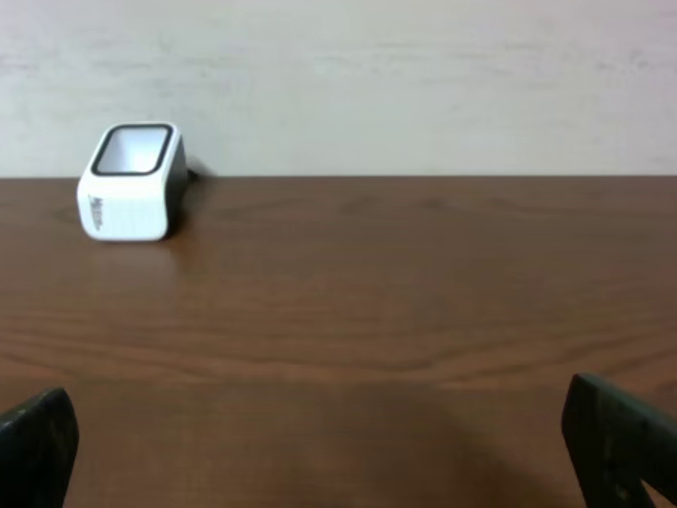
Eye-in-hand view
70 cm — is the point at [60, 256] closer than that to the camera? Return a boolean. true
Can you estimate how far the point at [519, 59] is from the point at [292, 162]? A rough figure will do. About 28 cm apart.
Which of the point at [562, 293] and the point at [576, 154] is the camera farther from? The point at [576, 154] is further.
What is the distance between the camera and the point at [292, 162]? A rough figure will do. That's 60 cm.
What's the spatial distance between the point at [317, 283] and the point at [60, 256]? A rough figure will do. approx 25 cm
